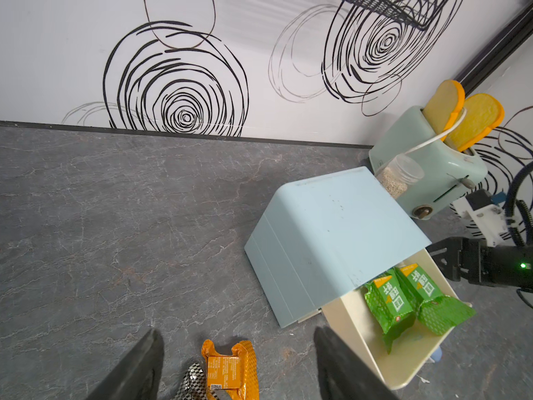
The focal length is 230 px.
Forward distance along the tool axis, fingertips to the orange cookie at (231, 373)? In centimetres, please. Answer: 10.4
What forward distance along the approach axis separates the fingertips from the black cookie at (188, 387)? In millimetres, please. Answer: 89
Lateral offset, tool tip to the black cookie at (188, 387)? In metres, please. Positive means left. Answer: +0.059
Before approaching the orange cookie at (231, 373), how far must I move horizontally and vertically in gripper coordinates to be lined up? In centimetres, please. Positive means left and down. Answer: [+0.9, +21.1]
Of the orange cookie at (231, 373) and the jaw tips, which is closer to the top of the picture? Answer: the jaw tips
